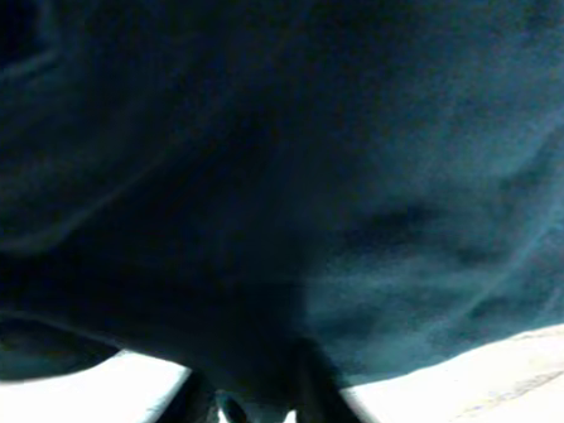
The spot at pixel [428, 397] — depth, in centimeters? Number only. 12.0
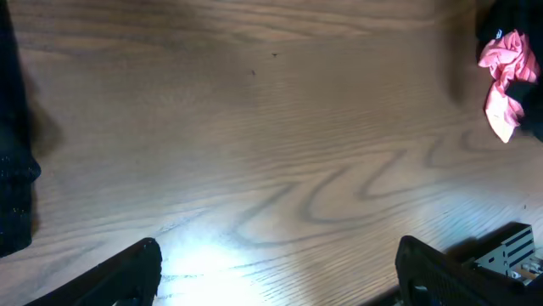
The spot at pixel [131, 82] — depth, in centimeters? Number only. 28.4
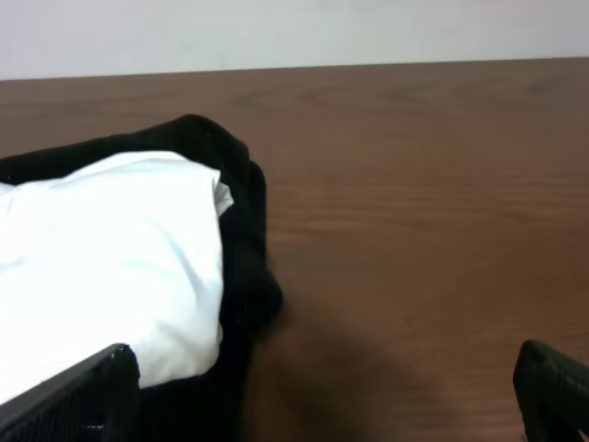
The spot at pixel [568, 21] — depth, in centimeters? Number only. 56.4
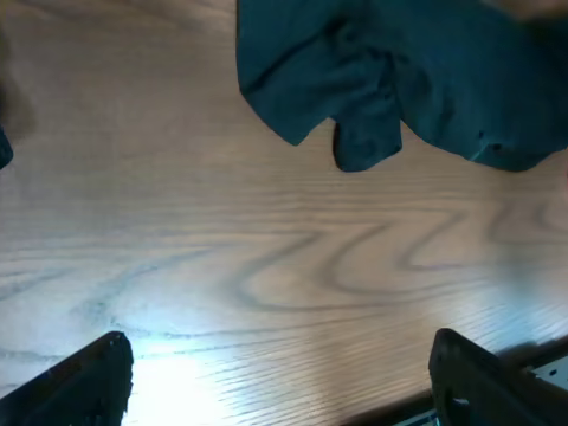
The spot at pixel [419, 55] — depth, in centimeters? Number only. 39.3
